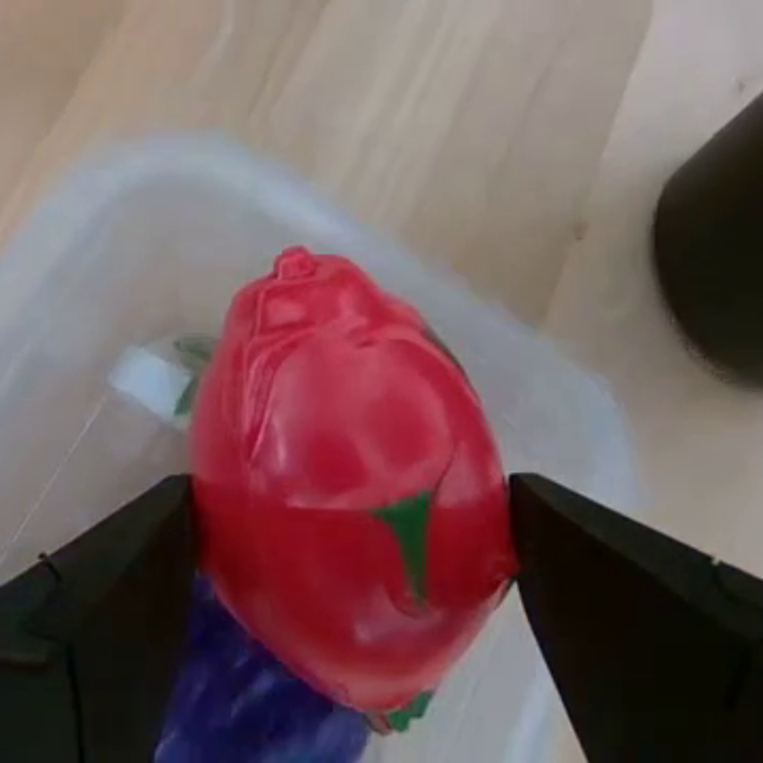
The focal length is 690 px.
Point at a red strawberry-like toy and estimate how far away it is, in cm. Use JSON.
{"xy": [344, 507], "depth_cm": 8.2}
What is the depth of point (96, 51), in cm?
17.7
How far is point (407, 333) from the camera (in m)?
0.088
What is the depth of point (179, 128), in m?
0.179
